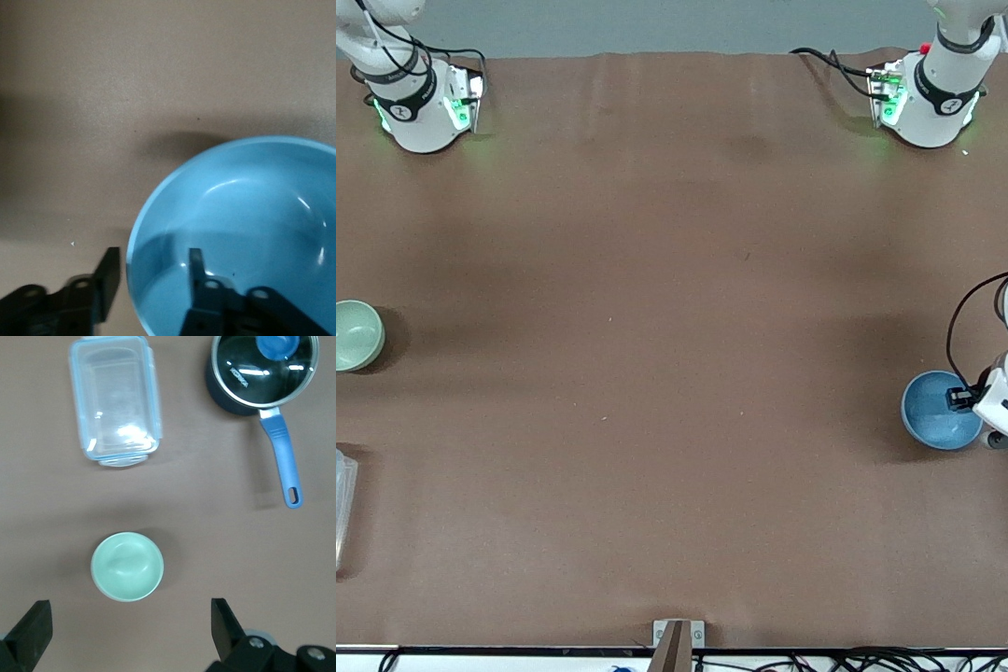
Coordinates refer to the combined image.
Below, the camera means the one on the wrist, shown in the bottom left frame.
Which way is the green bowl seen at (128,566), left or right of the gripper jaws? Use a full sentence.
With the gripper as reference, the green bowl seen at (128,566) sits to the left.
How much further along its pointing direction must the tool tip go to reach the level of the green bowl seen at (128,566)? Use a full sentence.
The fingertips would come level with the green bowl seen at (128,566) after a forward move of 37.4 cm.
